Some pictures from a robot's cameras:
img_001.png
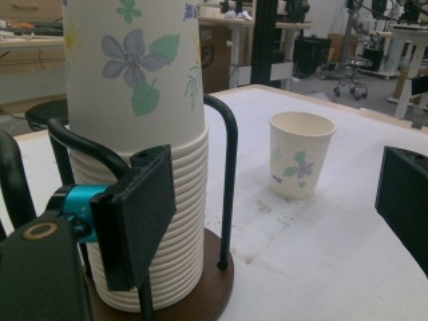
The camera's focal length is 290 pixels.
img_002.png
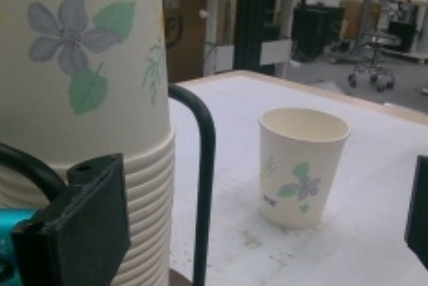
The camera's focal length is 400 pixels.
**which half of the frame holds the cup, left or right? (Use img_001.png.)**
Right

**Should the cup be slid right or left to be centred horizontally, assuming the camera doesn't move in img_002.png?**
Left

